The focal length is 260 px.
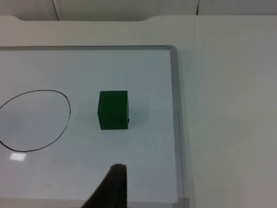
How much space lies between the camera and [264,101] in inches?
19.99

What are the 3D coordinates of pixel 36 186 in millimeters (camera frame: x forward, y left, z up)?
(411, 157, -115)

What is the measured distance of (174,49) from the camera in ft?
2.031

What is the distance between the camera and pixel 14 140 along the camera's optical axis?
0.469 m

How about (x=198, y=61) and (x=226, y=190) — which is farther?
(x=198, y=61)

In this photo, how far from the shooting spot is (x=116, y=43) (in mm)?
655

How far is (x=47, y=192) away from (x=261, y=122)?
37.8cm

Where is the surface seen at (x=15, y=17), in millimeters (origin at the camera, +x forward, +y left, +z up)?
(759, 350, 269)

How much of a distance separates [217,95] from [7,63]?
1.549 ft

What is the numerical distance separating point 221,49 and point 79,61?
1.080ft

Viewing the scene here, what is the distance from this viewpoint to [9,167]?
0.436m

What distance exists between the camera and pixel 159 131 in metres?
0.466

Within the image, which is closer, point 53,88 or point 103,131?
point 103,131

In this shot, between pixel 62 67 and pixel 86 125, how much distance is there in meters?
0.183

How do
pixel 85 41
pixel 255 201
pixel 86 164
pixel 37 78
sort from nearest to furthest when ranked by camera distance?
pixel 255 201, pixel 86 164, pixel 37 78, pixel 85 41

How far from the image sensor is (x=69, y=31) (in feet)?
2.288

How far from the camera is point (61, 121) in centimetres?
49.2
